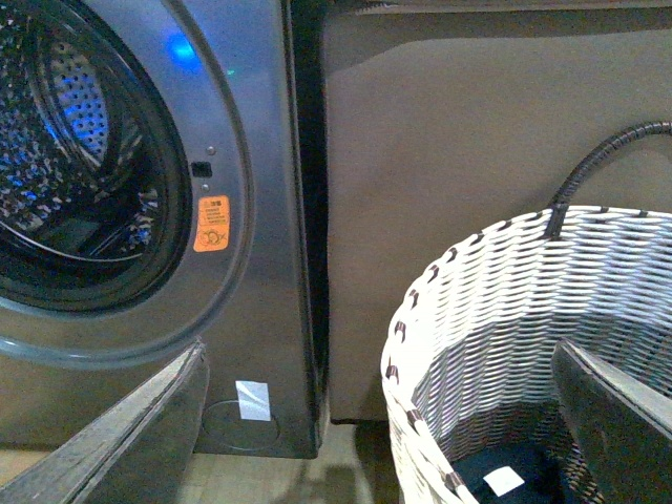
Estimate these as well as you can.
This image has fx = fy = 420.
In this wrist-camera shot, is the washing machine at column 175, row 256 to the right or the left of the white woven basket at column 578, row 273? left
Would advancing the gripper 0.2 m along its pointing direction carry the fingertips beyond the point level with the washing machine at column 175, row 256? nope
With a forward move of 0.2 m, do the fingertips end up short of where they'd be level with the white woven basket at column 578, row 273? yep
